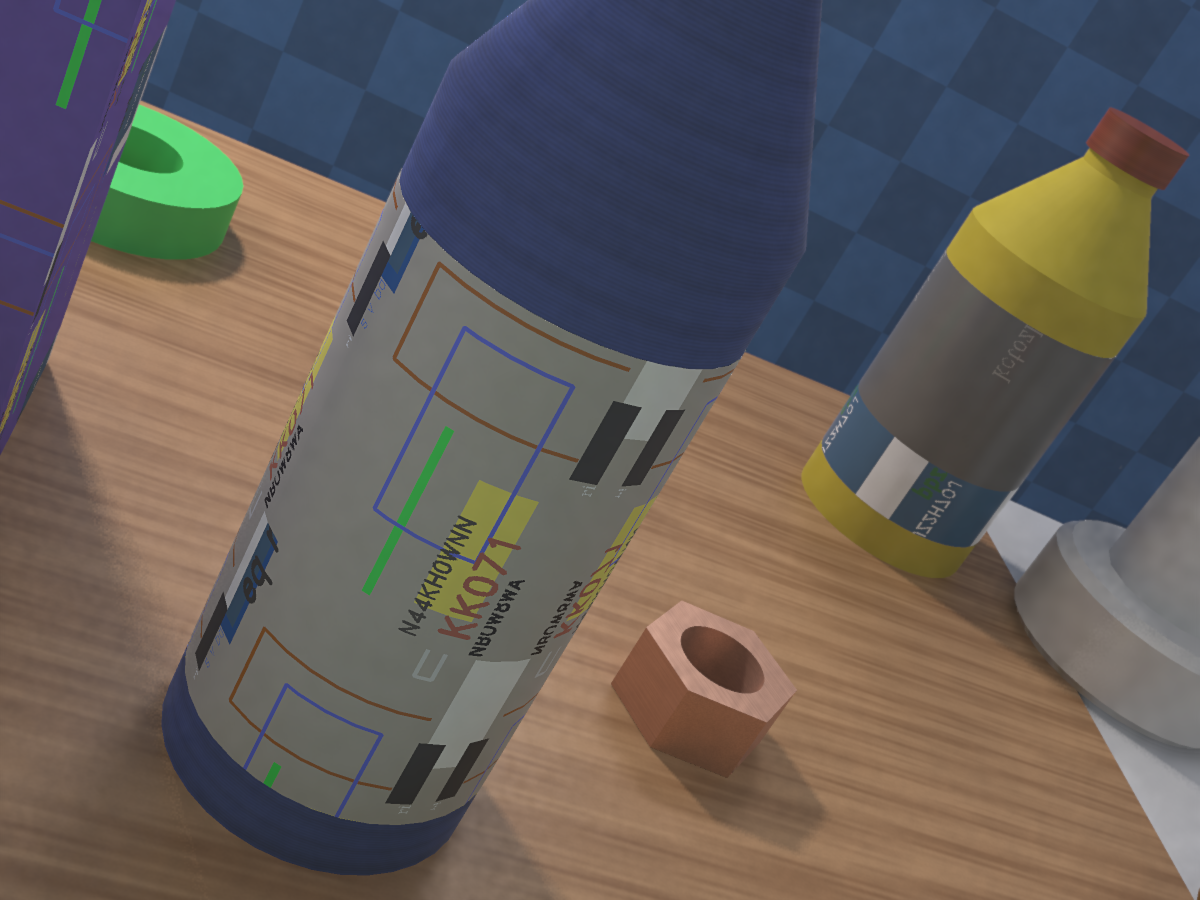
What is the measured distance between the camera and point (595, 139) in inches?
8.68

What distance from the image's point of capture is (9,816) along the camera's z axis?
263 millimetres

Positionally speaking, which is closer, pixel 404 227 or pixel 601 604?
pixel 404 227

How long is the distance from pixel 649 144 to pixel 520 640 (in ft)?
0.310

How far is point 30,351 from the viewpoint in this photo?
31.3 centimetres

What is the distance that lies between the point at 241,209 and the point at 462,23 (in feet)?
1.130

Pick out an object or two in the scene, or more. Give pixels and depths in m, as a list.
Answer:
- nut (694, 702): 0.362 m

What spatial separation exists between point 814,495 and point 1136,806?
15.1 centimetres

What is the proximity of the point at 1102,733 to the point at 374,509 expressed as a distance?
33.4cm

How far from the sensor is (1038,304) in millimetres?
478

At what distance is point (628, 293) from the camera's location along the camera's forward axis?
0.227 m

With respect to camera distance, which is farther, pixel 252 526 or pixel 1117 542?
pixel 1117 542

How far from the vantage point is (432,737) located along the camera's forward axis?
273 millimetres

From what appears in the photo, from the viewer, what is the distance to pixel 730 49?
0.728 feet

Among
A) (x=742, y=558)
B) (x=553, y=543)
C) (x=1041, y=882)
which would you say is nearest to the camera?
(x=553, y=543)

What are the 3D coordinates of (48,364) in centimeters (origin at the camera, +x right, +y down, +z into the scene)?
(-14.4, -2.2, 38.3)

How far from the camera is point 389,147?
852 millimetres

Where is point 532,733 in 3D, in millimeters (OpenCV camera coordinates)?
(-16, 68, 352)
